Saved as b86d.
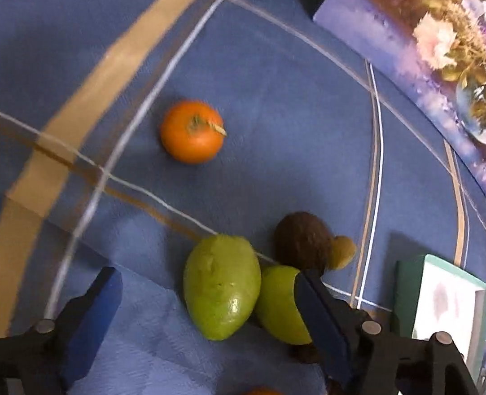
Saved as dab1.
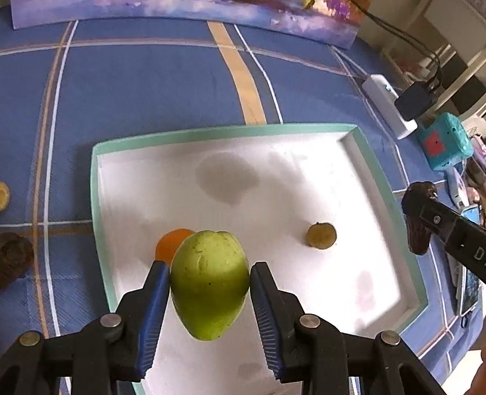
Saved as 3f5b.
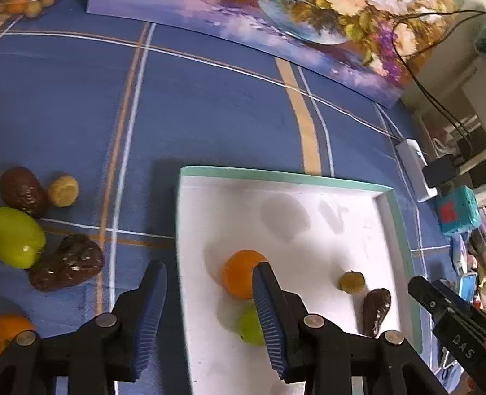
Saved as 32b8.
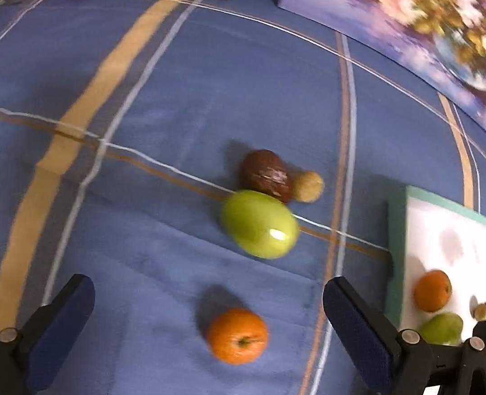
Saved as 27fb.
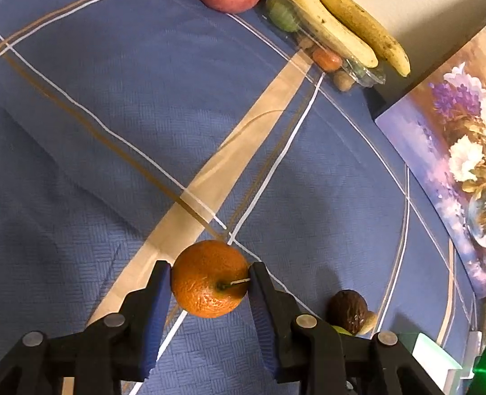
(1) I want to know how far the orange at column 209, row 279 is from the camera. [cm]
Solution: around 10.5 cm
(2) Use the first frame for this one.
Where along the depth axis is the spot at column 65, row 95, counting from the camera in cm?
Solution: around 13.4 cm
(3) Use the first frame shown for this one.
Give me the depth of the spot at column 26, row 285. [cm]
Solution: around 10.1 cm
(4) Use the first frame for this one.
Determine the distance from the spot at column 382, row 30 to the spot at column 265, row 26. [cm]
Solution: around 16.5 cm
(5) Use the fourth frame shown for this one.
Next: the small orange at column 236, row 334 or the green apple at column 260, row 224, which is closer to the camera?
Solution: the small orange
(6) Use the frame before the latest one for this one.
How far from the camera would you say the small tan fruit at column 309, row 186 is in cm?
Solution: around 19.9 cm
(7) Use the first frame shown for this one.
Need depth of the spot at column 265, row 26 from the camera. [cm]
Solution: around 23.2 cm
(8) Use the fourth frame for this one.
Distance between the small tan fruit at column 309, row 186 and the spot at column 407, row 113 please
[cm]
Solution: around 21.0 cm
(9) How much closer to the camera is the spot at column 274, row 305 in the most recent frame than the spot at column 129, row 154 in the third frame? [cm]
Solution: 13.7 cm
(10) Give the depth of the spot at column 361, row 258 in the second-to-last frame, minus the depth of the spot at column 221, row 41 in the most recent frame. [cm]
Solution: -3.7 cm
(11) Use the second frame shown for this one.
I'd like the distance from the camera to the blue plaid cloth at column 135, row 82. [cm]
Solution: around 25.2 cm
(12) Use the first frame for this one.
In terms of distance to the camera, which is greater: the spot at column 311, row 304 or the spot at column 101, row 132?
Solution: the spot at column 101, row 132
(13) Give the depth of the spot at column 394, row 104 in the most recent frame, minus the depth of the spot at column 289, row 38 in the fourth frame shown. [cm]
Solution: 4.8 cm
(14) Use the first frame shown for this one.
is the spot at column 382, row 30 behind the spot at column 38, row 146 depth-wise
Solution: yes
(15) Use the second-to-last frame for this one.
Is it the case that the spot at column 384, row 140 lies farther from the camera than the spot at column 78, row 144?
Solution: yes
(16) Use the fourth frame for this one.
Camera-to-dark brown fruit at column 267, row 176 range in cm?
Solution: around 18.3 cm
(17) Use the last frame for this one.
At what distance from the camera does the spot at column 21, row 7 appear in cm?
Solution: around 14.3 cm
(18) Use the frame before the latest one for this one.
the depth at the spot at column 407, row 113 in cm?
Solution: around 29.2 cm
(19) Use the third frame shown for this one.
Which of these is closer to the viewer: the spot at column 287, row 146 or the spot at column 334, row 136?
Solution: the spot at column 287, row 146
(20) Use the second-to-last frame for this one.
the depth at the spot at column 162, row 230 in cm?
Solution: around 17.7 cm
